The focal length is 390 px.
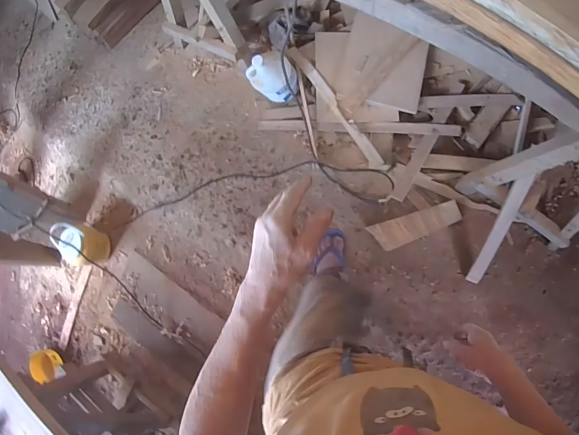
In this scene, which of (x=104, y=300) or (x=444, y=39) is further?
(x=104, y=300)

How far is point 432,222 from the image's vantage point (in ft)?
4.36

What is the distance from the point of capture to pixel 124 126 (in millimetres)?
1562

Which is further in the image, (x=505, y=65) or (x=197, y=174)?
(x=197, y=174)

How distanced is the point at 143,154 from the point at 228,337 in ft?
4.14

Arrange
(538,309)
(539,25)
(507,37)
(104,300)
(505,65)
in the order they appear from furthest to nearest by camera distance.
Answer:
1. (104,300)
2. (538,309)
3. (505,65)
4. (507,37)
5. (539,25)

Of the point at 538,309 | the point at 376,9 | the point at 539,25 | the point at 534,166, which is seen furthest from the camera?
the point at 538,309

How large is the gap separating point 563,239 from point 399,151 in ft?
2.25

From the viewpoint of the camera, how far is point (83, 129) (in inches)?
63.73

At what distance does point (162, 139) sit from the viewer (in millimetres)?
1518

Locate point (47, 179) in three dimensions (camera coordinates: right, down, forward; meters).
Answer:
(-1.289, -0.196, 1.738)

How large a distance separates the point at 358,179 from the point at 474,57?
73.0 cm

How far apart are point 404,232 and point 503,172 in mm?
414

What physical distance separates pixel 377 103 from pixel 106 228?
121.2 centimetres

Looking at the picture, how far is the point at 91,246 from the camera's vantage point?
1.38m

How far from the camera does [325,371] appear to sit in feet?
1.96

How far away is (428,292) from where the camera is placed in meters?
1.29

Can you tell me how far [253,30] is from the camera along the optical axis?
5.117ft

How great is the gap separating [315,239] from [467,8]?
428 millimetres

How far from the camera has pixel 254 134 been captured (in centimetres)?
148.4

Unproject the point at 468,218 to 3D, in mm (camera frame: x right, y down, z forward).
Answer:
(655, 2, 1312)

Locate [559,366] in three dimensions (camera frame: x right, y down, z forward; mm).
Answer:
(1033, 594, 1156)

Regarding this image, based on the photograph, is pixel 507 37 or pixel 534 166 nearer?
pixel 507 37
